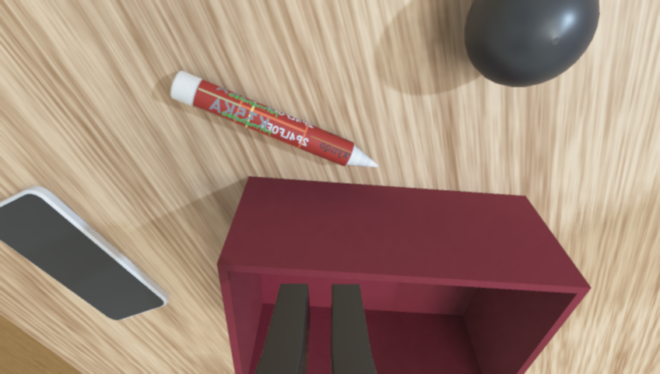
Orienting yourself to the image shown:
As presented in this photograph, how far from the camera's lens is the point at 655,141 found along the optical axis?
8.65 inches

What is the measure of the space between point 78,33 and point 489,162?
0.822 feet

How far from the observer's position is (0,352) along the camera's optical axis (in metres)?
1.811

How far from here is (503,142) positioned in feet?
0.730

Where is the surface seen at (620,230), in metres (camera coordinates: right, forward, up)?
(0.216, 0.263, -0.032)

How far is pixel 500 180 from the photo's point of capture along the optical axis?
23.9 cm

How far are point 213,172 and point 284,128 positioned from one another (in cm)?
6.9

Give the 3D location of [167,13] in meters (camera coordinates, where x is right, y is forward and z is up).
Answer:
(-0.084, 0.182, 0.089)

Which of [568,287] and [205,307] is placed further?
[205,307]

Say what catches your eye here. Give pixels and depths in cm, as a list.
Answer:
- marker (266, 121): 20.0 cm
- ball (528, 38): 13.9 cm
- bin (404, 252): 19.2 cm
- phone (76, 255): 27.7 cm

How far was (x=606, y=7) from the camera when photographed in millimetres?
177

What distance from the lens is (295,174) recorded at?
23.9 cm

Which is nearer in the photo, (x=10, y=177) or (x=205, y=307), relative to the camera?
(x=10, y=177)

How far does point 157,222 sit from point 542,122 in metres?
0.272

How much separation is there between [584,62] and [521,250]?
10.9 centimetres

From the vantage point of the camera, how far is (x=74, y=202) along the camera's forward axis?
25.7 cm

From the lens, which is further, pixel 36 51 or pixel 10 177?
pixel 10 177

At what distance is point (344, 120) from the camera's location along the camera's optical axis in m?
0.215
